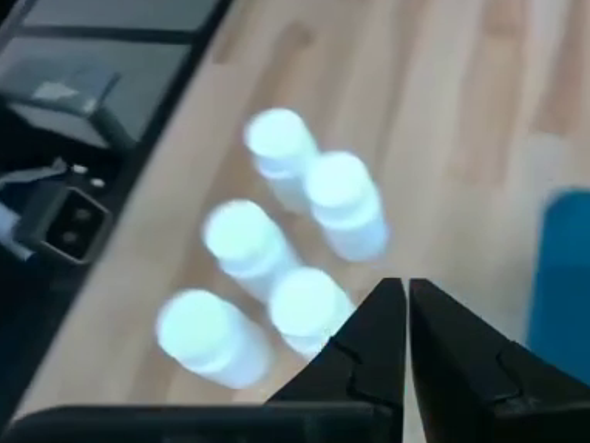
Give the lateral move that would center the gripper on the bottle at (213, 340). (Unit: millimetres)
87 millimetres left to line up with the bottle at (213, 340).
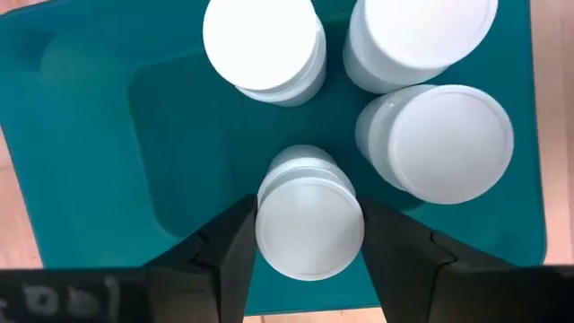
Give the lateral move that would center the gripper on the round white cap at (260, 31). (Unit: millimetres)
19 millimetres left to line up with the round white cap at (260, 31).
